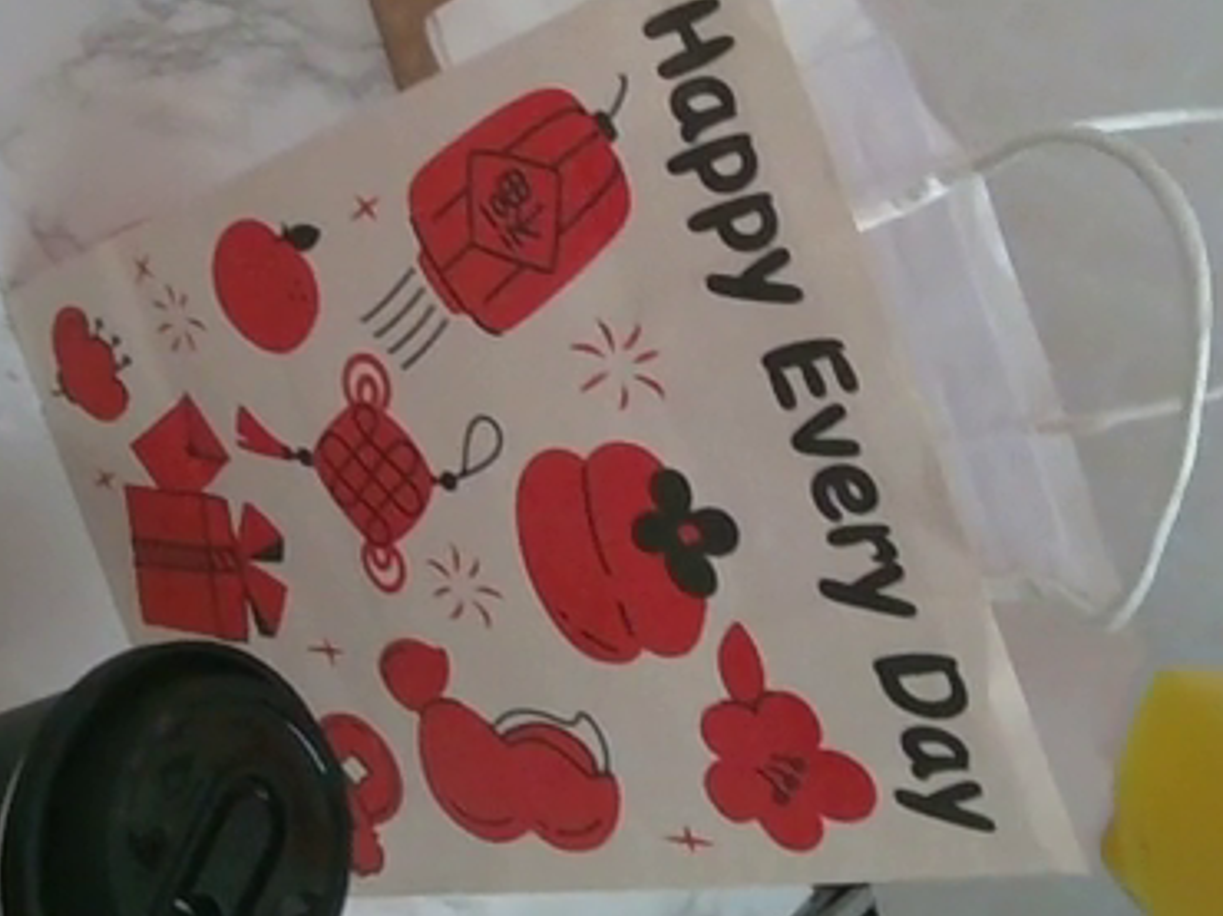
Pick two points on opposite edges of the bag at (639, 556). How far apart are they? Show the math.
True size ≈ 20.6 cm
Endpoints: (453, 69), (764, 881)
Apparent size = sqrt((764 - 453)^2 + (881 - 69)^2) = 870 px
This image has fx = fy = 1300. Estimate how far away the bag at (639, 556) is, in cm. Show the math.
Depth = focal length * true size / apparent size = 1300 * 20.6 / 870 = 30.8 cm
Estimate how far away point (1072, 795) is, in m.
0.267
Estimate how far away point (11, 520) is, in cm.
39.4
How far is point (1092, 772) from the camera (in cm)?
27.4
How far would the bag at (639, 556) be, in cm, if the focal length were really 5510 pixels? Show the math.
Depth = focal length * true size / apparent size = 5510 * 20.6 / 870 = 130.5 cm
